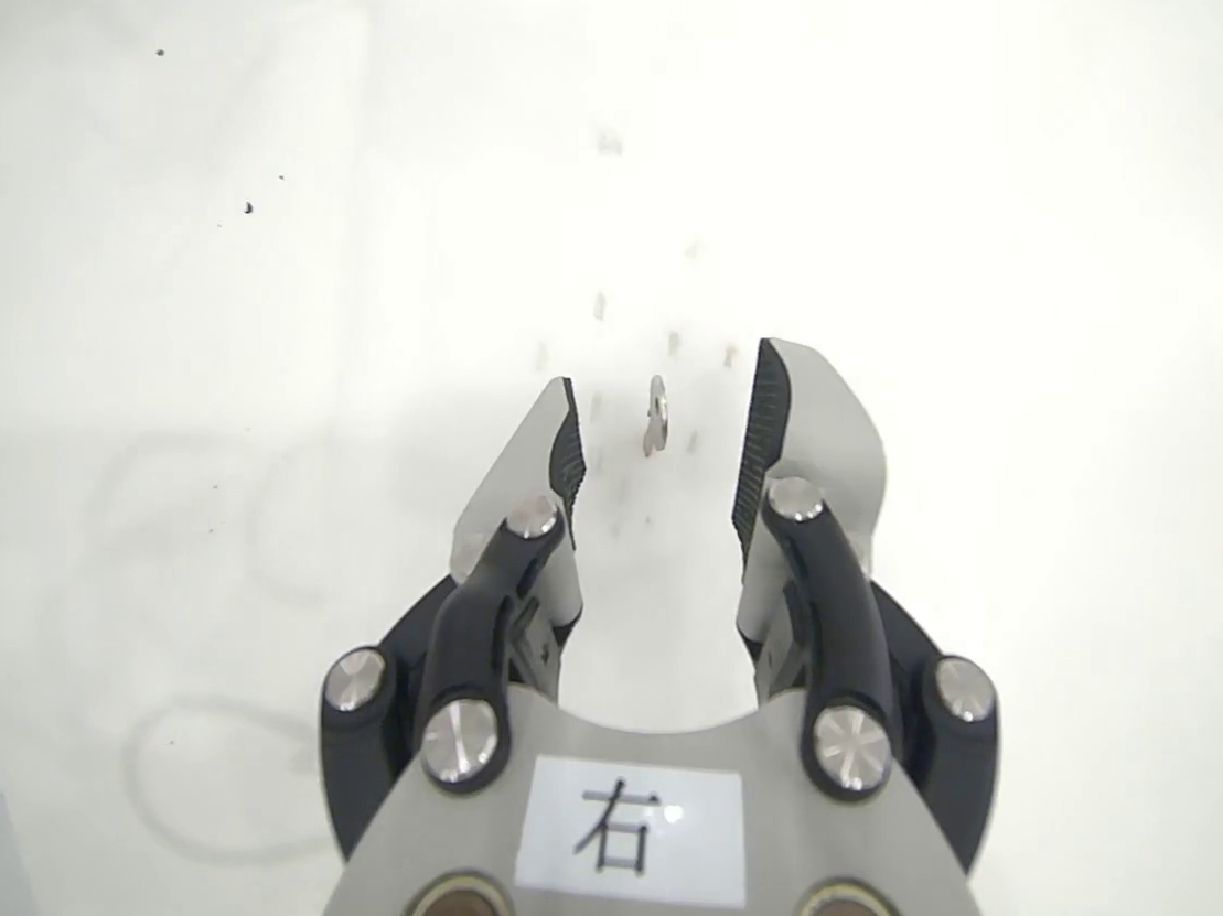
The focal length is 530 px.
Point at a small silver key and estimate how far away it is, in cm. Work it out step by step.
Pixel: (657, 412)
Opposite edges: (653, 453), (662, 380)
Size in pixels = √((662 - 653)² + (453 - 380)²) = 74 px
Physical size ≈ 2.2 cm
Depth = focal length · physical size / size in pixels = 530 · 2.2 / 74 = 15.8 cm
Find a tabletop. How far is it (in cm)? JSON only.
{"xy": [255, 208], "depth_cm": 16.0}
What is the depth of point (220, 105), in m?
0.16
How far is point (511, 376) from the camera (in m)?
0.16
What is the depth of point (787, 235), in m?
0.16
